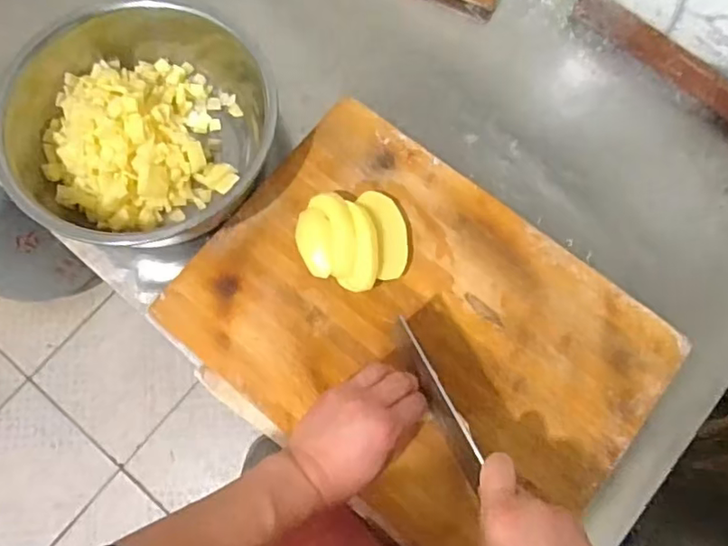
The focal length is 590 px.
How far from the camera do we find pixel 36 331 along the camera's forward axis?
1.379 meters

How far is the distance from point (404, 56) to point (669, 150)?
30.6 centimetres

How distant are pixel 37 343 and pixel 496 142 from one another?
3.962 ft

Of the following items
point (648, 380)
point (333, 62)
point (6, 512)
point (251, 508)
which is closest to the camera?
point (251, 508)

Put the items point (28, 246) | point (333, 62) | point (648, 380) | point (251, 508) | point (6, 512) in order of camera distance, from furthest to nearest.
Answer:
point (6, 512)
point (28, 246)
point (333, 62)
point (648, 380)
point (251, 508)

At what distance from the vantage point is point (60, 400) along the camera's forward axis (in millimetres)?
1355

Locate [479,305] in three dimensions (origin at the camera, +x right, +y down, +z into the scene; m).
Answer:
(0.114, 0.032, 0.581)

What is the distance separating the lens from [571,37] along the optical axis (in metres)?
0.664

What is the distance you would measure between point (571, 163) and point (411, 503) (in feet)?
1.263

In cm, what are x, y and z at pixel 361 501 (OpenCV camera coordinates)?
(-0.2, 20.7, 53.5)

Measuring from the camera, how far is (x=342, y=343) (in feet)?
1.875

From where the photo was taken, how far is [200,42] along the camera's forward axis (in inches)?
25.47

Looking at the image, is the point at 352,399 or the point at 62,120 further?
the point at 62,120

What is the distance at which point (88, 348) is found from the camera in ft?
4.560

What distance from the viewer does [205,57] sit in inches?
25.86

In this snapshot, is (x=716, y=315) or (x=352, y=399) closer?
(x=352, y=399)

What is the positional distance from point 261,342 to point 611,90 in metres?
0.464

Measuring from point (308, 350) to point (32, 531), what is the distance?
1119 mm

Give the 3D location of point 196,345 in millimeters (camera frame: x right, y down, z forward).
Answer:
(-162, 70, 569)

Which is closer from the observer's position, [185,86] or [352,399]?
[352,399]

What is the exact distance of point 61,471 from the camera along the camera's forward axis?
1.326 meters

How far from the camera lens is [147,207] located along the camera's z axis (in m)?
0.607

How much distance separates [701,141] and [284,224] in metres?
0.454
